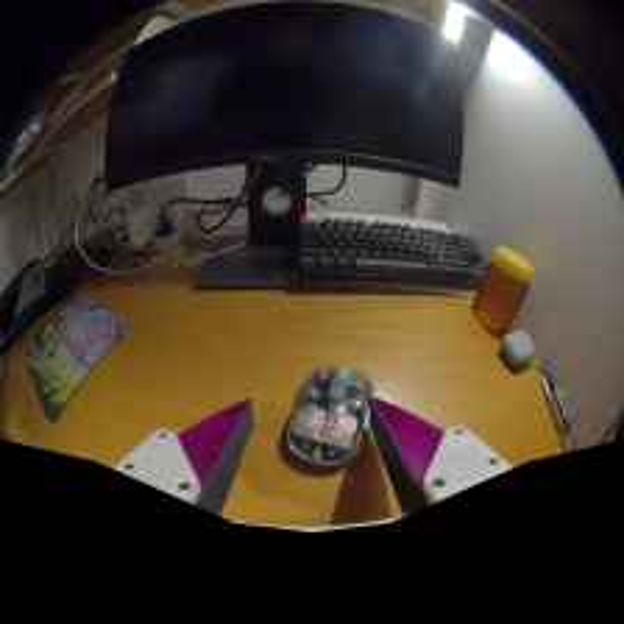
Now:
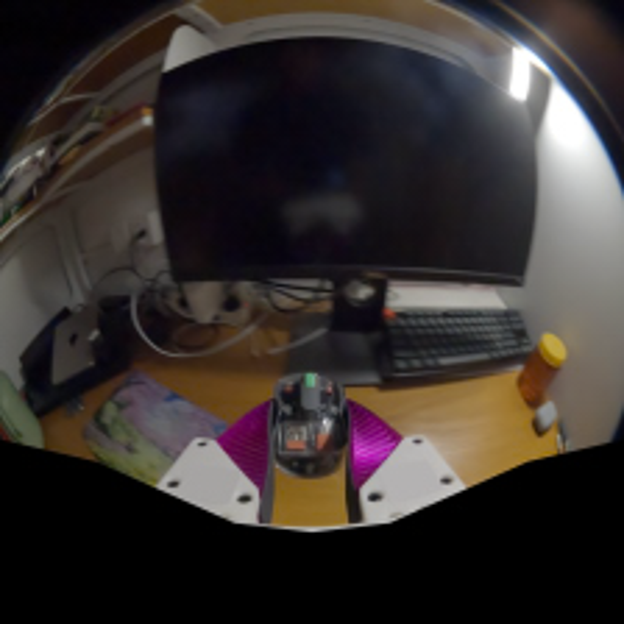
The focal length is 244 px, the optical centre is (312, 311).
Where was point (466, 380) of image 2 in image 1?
[400, 294]
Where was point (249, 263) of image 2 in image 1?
[160, 161]
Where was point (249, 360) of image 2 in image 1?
[166, 273]
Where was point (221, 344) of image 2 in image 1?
[148, 264]
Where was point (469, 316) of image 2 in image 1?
[402, 230]
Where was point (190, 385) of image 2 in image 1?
[112, 297]
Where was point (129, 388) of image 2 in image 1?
[67, 308]
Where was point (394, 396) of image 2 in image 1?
[303, 300]
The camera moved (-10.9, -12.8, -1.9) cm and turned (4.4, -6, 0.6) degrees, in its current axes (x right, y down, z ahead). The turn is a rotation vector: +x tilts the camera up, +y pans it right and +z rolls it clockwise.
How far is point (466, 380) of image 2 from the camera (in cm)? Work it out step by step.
Match in image 1: (400, 294)
Lens distortion: too large to triangulate
Depth by eye ~ 37.1 cm
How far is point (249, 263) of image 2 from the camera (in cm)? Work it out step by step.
Match in image 1: (160, 161)
Lens distortion: too large to triangulate
Depth by eye ~ 29.5 cm
